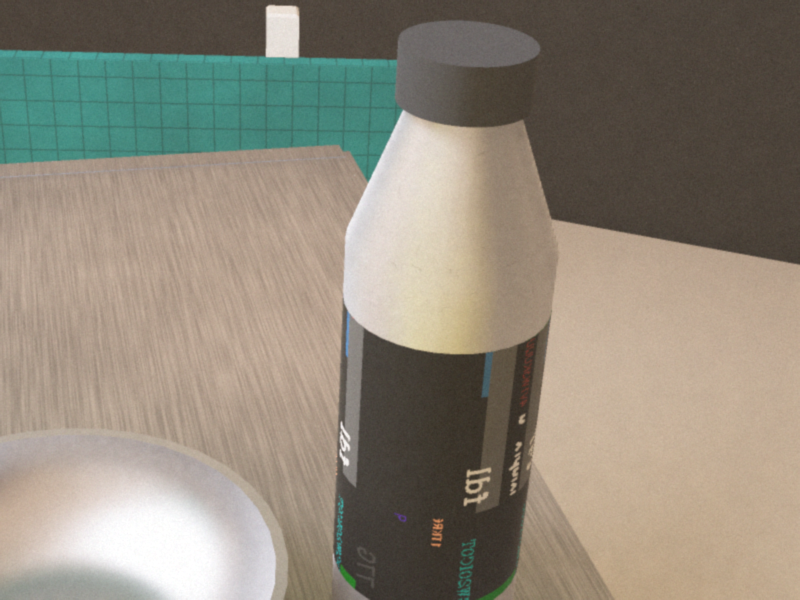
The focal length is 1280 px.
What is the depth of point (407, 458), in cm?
29.6
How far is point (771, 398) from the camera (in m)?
2.904
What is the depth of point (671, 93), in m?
3.372
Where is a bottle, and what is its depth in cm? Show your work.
Pixel: (444, 327)
Opposite edges: (342, 307), (550, 317)
Size in the image = sqrt((550 - 342)^2 + (317 - 307)^2) = 208 px
Actual size ≈ 4.7 cm
Distance = focal length * actual size / size in the image = 1280 * 4.7 / 208 = 28.9 cm
